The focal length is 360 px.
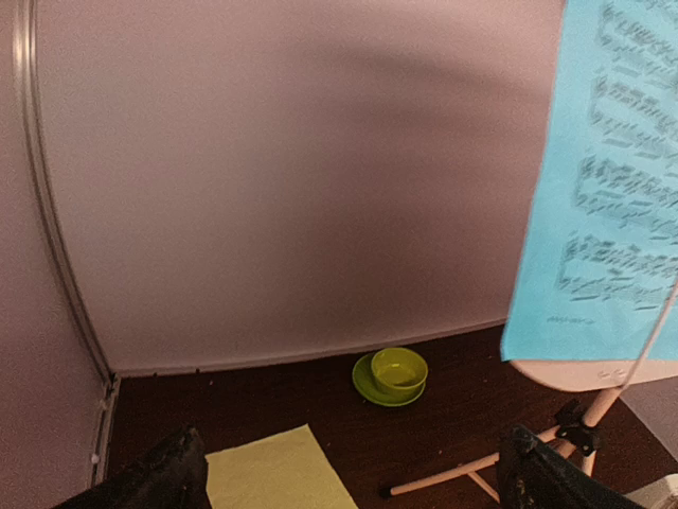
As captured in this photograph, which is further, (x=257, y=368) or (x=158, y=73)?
(x=257, y=368)

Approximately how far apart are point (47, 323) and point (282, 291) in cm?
45.6

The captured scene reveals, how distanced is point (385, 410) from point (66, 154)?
75.1cm

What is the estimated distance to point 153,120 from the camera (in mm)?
471

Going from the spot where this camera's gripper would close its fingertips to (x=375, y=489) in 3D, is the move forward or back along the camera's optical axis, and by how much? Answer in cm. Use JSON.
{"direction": "forward", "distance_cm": 42.5}

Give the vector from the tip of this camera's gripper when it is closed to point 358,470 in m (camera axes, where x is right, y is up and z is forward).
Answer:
(0.017, -0.301, 0.457)

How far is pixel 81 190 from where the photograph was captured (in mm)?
471

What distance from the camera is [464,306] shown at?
0.846m

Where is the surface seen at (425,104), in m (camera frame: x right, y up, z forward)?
(0.136, 0.284, 0.578)

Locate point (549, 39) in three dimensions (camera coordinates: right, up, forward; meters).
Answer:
(0.428, 0.480, 0.573)

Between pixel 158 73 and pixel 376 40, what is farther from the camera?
pixel 376 40

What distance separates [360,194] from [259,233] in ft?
0.632

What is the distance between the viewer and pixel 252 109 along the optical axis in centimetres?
51.0

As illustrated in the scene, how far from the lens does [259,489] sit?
1.635 ft

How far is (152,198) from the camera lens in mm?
524

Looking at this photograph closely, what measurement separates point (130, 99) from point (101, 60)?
8.5 cm

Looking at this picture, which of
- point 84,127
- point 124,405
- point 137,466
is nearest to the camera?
point 137,466

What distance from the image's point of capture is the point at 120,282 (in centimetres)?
56.3

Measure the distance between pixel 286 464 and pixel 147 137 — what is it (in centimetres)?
59.0

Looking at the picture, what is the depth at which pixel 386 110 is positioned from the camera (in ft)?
1.859

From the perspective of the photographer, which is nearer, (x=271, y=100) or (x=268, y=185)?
(x=271, y=100)

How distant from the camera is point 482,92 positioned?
59.5cm

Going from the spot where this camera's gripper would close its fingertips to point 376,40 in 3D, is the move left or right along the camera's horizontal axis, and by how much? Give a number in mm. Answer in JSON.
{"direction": "right", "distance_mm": 45}

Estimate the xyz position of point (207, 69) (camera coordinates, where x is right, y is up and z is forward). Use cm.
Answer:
(-21.7, 30.1, 46.4)

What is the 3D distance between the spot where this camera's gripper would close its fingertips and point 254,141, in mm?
530

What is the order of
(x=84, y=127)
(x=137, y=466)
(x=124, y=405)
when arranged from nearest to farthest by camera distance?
(x=137, y=466) → (x=84, y=127) → (x=124, y=405)

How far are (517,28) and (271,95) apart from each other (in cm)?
49.7
